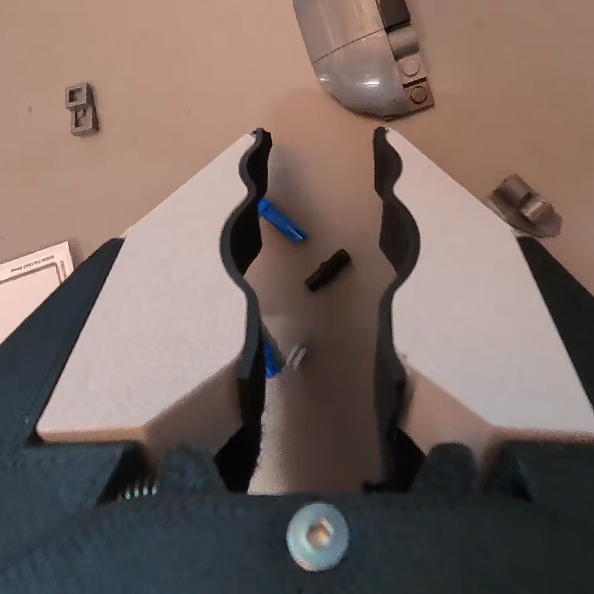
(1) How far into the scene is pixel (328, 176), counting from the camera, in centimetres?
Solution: About 15.6 cm.
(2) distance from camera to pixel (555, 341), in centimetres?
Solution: Around 7.5 cm.
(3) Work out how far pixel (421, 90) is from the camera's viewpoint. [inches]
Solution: Approximately 5.5 in.
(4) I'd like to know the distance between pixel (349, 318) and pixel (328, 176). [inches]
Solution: About 1.8 in, straight-line.
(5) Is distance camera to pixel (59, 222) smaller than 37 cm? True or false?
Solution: true
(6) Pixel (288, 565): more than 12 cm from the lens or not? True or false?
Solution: false
